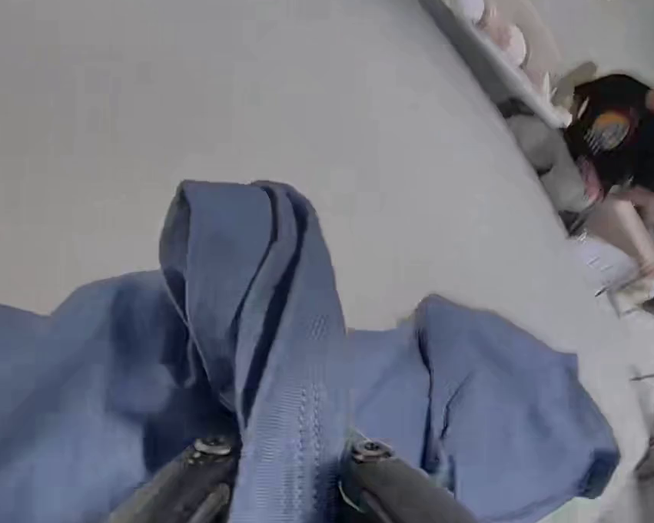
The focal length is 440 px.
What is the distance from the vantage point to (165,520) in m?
0.065

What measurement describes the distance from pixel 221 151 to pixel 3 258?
146 mm

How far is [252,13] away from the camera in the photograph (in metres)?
0.382

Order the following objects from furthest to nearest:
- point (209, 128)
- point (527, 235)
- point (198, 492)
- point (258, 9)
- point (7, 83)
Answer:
point (527, 235), point (258, 9), point (209, 128), point (7, 83), point (198, 492)

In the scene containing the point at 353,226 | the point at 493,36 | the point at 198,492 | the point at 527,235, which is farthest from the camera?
the point at 493,36

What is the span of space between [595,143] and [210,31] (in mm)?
1783

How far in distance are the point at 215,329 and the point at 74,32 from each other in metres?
0.229

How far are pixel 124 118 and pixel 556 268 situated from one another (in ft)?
2.105

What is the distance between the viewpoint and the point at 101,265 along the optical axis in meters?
0.164

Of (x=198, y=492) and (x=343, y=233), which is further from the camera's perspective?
(x=343, y=233)

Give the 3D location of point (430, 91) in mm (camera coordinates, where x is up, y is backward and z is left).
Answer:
(268, -649, -167)

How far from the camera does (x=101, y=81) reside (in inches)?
8.39

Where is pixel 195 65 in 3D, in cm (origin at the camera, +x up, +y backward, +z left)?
(13.8, -27.9, 9.2)

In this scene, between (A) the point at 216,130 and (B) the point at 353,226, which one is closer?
(A) the point at 216,130

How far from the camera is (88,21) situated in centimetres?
22.8

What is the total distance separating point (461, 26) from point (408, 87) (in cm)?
210.4

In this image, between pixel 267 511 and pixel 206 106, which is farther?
pixel 206 106

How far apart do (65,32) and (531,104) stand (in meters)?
2.174

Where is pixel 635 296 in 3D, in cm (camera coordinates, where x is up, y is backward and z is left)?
(-36.4, -355.2, -298.0)

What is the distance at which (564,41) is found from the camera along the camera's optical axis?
11.316 feet

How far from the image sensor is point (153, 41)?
26.2cm

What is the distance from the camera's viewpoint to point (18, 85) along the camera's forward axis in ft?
0.569

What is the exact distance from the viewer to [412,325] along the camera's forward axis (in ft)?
0.939
